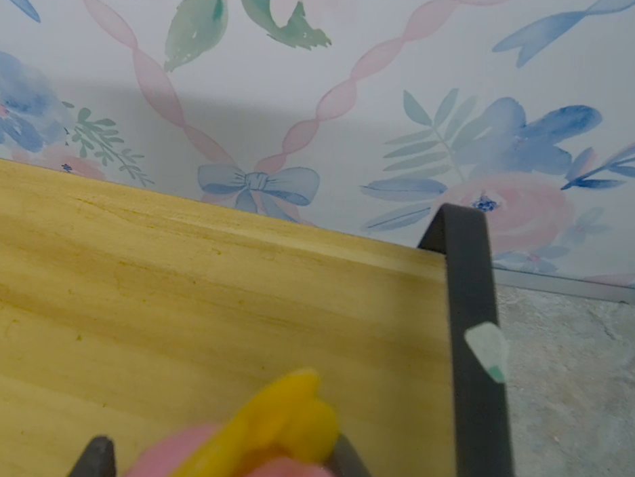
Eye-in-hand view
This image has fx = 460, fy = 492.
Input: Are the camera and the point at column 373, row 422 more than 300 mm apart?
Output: Nope.
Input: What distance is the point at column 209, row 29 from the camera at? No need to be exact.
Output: 383 mm.
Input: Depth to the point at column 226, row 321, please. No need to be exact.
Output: 149 mm.
